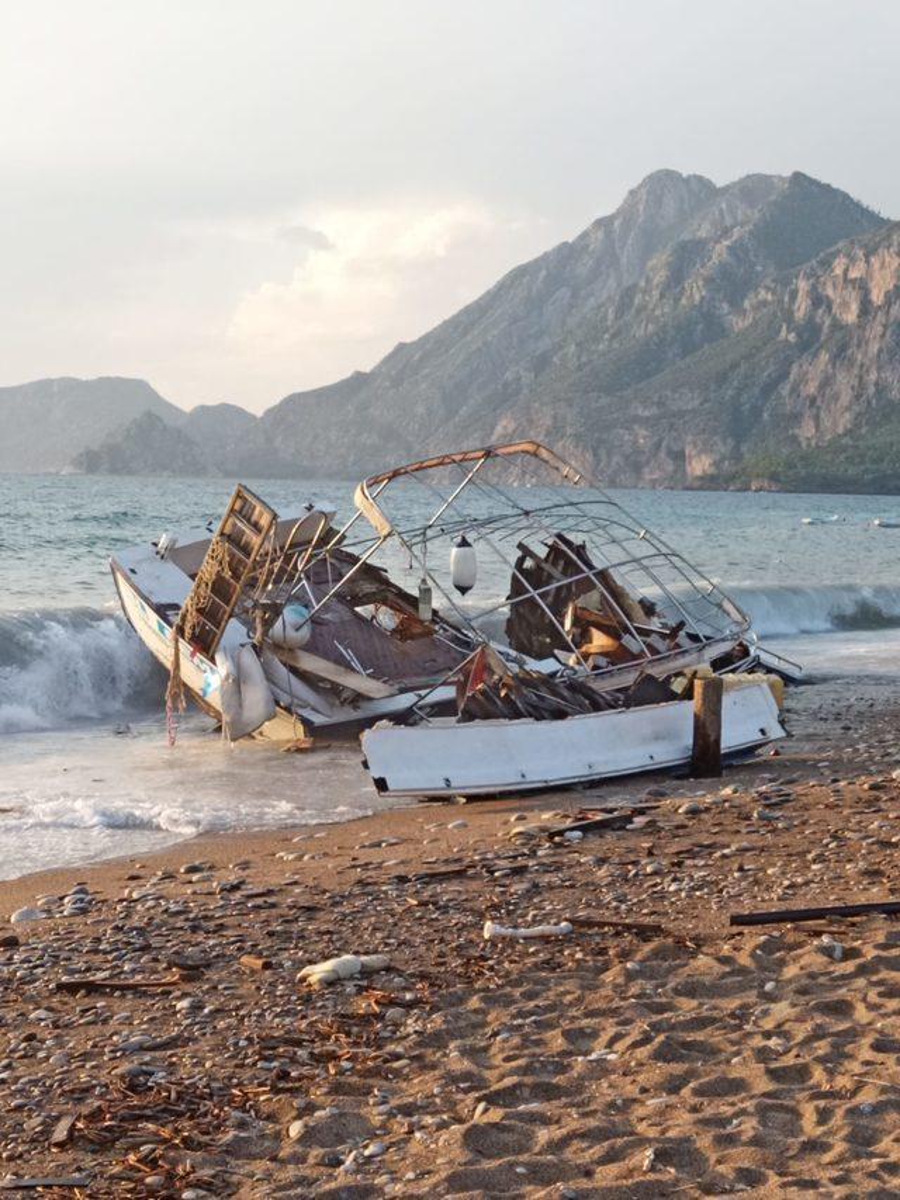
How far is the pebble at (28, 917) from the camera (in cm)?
764.8
